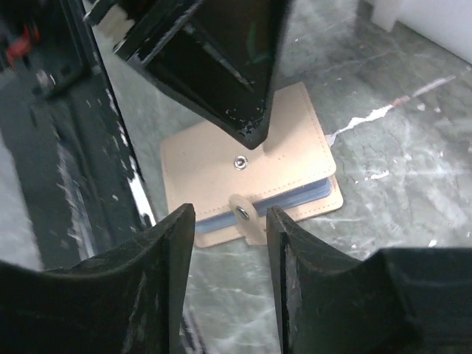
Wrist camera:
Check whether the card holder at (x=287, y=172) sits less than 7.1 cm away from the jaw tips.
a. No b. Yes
b
